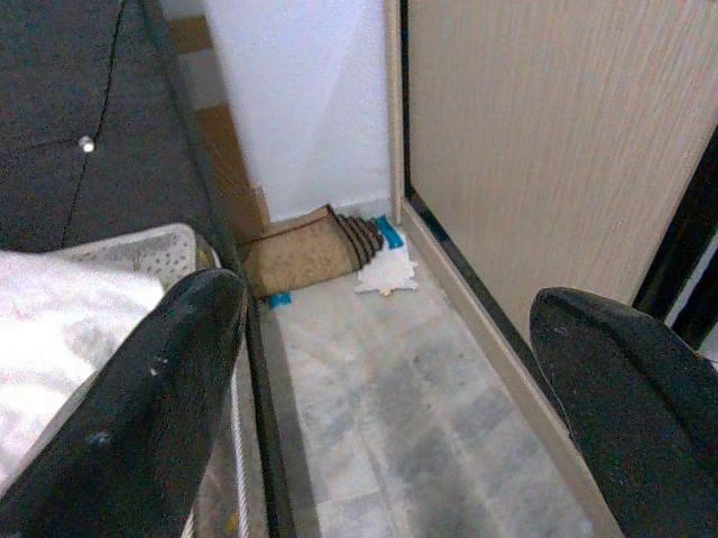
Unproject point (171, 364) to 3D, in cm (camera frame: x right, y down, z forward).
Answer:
(-2.8, 1.4, 6.7)

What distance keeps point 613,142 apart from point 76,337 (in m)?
0.60

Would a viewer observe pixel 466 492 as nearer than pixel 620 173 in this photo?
No

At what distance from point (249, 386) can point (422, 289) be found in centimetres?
53.8

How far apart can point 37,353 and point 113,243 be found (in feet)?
1.12

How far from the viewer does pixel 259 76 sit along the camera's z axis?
101.6cm

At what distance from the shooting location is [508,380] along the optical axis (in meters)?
0.89

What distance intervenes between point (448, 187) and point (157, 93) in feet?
1.95

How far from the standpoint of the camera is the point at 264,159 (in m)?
1.13

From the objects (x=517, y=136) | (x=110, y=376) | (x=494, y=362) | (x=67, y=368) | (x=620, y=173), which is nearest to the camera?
(x=110, y=376)

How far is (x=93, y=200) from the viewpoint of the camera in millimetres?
689

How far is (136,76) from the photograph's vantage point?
1.999ft

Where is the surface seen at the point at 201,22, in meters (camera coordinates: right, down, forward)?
(-0.317, -0.486, 0.905)

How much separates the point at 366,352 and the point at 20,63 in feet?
2.44

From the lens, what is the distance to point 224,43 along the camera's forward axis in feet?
3.13

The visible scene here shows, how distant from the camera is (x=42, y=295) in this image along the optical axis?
44.9 cm

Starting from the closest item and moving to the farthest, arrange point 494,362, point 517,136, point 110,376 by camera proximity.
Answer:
point 110,376, point 517,136, point 494,362

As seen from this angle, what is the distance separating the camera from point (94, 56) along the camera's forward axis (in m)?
0.58

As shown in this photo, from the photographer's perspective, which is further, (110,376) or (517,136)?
(517,136)

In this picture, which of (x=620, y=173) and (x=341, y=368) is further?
(x=341, y=368)

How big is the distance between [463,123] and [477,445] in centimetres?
59.0

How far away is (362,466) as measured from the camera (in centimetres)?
81.2

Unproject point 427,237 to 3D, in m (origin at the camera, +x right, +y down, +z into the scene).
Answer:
(0.164, -0.077, 1.140)
